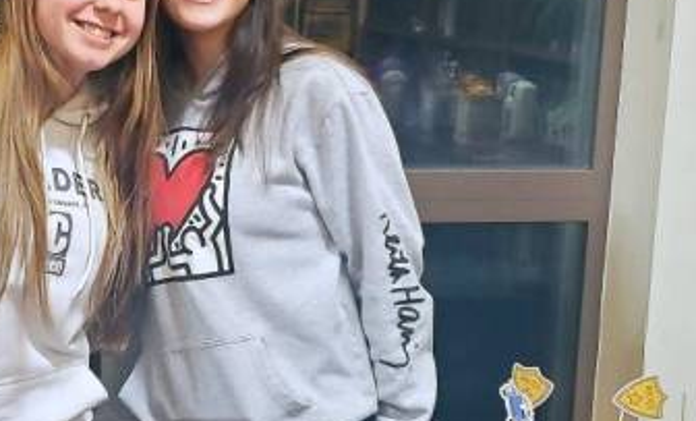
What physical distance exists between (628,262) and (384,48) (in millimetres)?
633

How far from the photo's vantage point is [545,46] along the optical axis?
95.8 inches

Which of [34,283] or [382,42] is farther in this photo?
[382,42]

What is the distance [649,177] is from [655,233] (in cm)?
11

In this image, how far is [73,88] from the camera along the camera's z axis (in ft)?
5.35

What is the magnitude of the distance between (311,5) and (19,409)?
1015mm

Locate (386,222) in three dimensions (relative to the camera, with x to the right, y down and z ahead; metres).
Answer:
(0.05, 0.02, 1.71)

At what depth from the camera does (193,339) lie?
170 centimetres

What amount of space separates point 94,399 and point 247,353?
8.2 inches

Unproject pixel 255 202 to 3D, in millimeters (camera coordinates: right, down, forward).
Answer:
(-125, -11, 1682)

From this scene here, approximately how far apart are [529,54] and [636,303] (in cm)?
53

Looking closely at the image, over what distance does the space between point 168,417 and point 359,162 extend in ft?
1.46

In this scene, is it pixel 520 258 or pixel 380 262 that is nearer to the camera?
pixel 380 262

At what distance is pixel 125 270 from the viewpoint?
5.52ft

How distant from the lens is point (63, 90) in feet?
5.27

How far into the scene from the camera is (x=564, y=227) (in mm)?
2491

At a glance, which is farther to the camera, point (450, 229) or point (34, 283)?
point (450, 229)

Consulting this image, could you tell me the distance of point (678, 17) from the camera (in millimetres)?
2276

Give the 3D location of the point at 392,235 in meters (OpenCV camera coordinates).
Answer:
(0.06, 0.03, 1.71)

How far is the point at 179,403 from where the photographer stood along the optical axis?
5.65 ft

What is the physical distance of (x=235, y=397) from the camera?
1.68m
